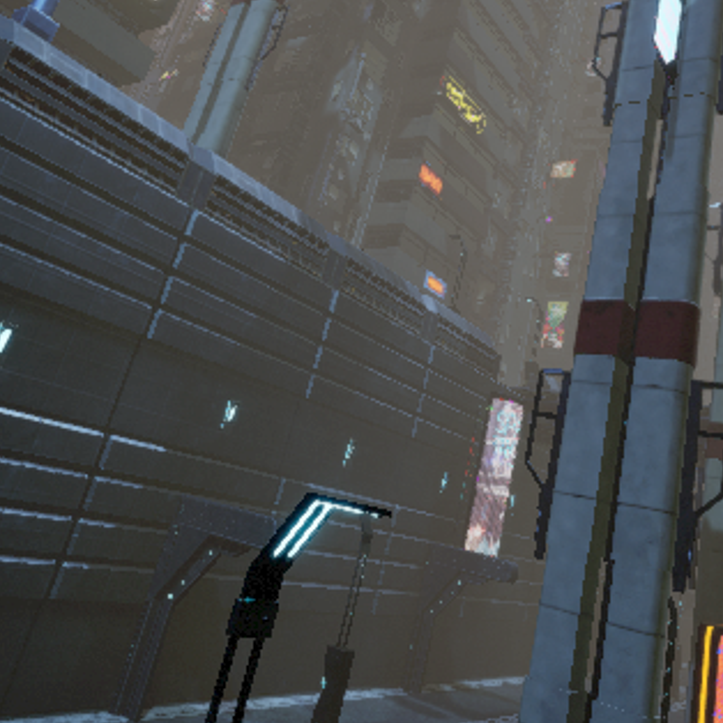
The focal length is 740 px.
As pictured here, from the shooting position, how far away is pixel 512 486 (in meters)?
35.0

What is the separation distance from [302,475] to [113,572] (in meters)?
6.46

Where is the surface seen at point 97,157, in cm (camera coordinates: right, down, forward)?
(-614, -493, 1773)

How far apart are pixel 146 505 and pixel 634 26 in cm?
1639

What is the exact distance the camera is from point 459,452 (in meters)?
30.8

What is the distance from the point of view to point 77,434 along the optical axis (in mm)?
18302

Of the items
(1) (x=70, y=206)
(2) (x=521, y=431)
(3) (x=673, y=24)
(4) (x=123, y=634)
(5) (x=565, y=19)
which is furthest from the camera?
(5) (x=565, y=19)

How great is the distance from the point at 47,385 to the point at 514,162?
4770cm

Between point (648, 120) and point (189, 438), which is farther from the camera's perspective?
point (189, 438)

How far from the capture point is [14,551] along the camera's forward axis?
17666 mm

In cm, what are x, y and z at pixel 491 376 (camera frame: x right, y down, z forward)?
(600, 49, 3336)

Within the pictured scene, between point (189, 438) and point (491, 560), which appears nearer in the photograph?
point (189, 438)

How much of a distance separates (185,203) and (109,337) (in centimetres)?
390

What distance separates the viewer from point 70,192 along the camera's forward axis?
17356 millimetres

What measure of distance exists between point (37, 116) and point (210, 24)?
39297mm

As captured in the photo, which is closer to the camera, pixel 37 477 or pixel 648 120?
pixel 648 120

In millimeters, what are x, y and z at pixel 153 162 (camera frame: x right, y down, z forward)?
(-5320, -5286, 19318)

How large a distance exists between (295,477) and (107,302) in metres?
8.78

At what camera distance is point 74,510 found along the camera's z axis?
18.5 metres

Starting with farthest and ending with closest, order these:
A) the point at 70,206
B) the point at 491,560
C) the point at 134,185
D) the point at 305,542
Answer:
the point at 491,560
the point at 134,185
the point at 70,206
the point at 305,542

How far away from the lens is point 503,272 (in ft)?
178

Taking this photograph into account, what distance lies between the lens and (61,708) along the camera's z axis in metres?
19.2

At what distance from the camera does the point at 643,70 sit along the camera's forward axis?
569 inches
